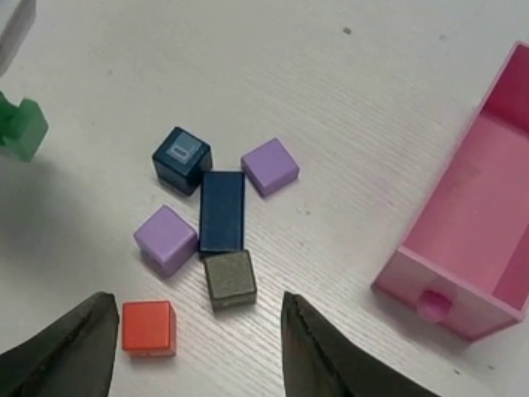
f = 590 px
The photo shows the red cube at (x=148, y=327), relative to the grey-brown cube at (x=230, y=279), on the left.
Vertical direction in the photo, the grey-brown cube at (x=230, y=279) to the long dark blue block at (x=223, y=209): up.
Compared with the jaws, the blue cube at (x=181, y=158) is further to the left in the image.
The vertical direction in the picture that takes the grey-brown cube at (x=230, y=279) to the blue cube at (x=181, y=158) is up.
Sliding the red cube at (x=148, y=327) over to the long dark blue block at (x=223, y=209) would move it in the image in this vertical direction: up.
